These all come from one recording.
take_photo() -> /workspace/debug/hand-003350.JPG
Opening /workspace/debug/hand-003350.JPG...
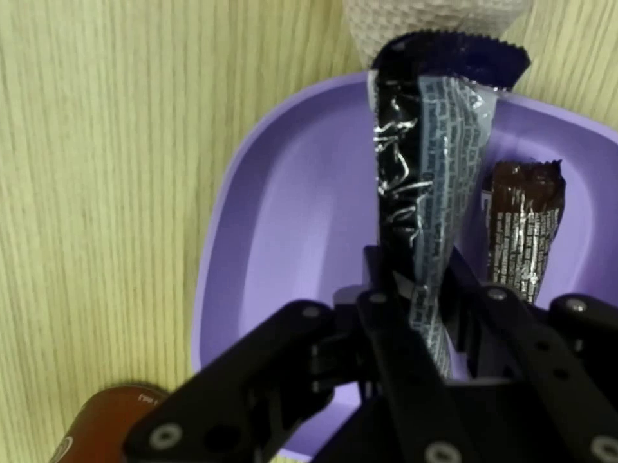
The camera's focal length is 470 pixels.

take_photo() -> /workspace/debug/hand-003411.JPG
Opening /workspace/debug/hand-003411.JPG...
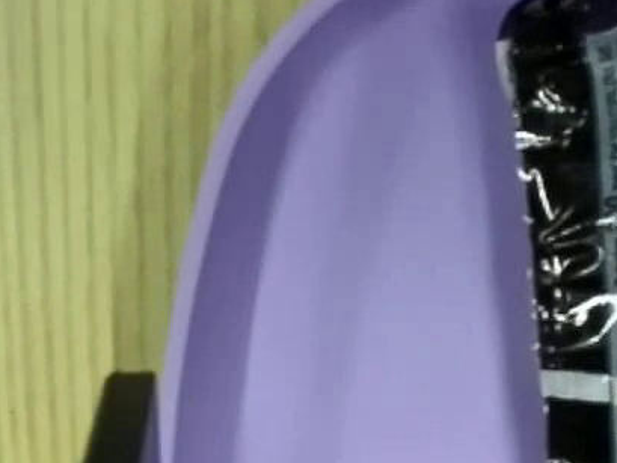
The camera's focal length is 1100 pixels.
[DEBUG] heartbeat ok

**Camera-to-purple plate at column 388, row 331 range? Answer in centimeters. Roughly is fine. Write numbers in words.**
Twenty-four centimetres.

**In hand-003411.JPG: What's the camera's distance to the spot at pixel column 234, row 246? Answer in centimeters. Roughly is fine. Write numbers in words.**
Twenty-two centimetres.

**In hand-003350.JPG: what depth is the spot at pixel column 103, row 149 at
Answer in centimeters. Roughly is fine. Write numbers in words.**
Twenty centimetres.

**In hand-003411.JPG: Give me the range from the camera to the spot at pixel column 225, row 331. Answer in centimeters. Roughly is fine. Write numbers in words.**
Twenty-two centimetres.

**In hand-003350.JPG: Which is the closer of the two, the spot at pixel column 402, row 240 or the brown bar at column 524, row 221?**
The spot at pixel column 402, row 240.

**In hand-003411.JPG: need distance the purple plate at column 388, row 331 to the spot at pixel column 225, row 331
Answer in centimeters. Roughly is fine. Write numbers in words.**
Four centimetres.

